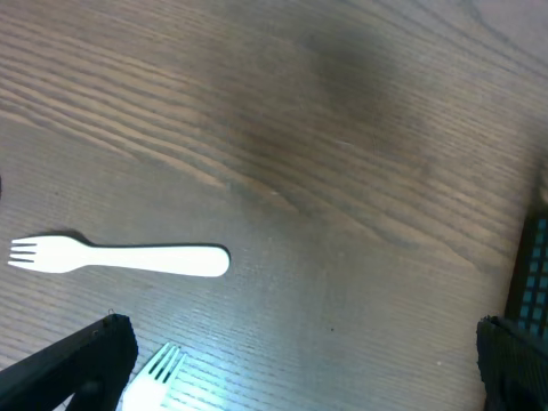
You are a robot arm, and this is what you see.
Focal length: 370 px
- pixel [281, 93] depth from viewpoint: 0.317 m
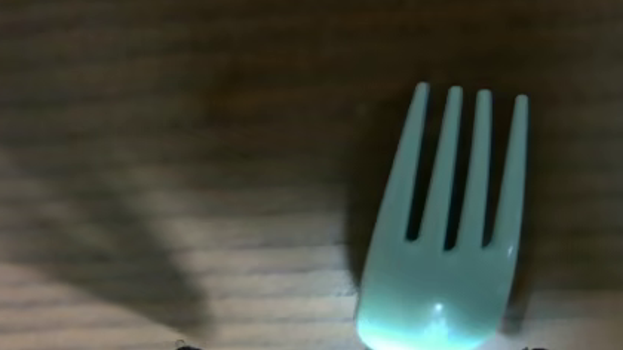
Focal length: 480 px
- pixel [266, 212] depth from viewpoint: 0.086 m
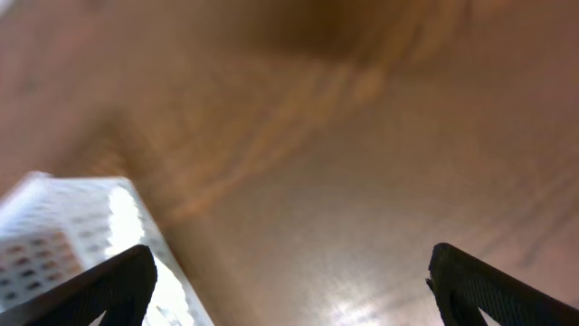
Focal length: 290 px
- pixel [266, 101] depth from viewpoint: 0.269 m
